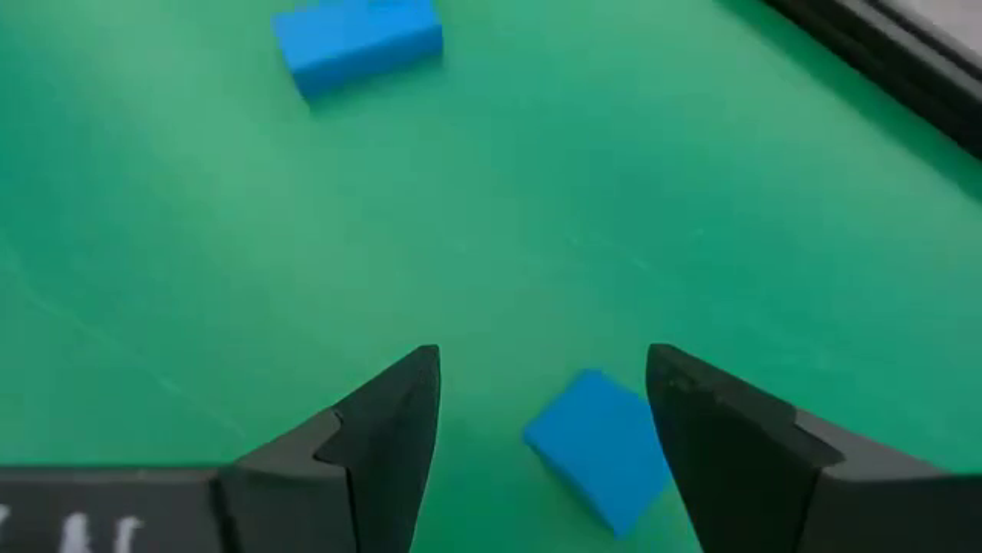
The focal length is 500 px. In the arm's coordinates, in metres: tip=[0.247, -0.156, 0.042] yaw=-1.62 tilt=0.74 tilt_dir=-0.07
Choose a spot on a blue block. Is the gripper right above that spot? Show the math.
Blue block: pixel (602, 450)
Spot straight below the gripper: (524, 398)
Offset right in the picture: about 0.022 m
Offset up in the picture: about -0.016 m
Picture right, in the arm's axes = (cos(yaw), sin(yaw)) = (cos(-1.62), sin(-1.62)) = (-0.049, -0.999)
Picture up, in the arm's axes = (-sin(yaw), cos(yaw)) = (0.999, -0.049)
Move = offset right * picture right + offset up * picture up = 0.022 * (-0.049, -0.999) + (-0.016) * (0.999, -0.049) = (-0.017, -0.021) m
Target = tip + move = (0.247, -0.156) + (-0.017, -0.021) = (0.230, -0.177) m
Distance to move = sqrt((-0.017)^2 + (-0.021)^2) = 0.027 m
Lined up (within 0.02 m)? 0.027 >= 0.02, so no
